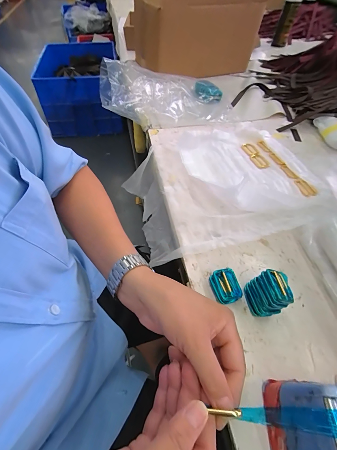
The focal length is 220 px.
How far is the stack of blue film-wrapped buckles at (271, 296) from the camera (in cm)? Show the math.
Opposite edges: (246, 301), (289, 286)
Real size ≈ 6.2 cm
Apparent size = sqrt((289 - 246)^2 + (301 - 286)^2) = 46 px
Distance from the camera = focal length * real size / apparent size = 220 * 6.2 / 46 = 29.7 cm
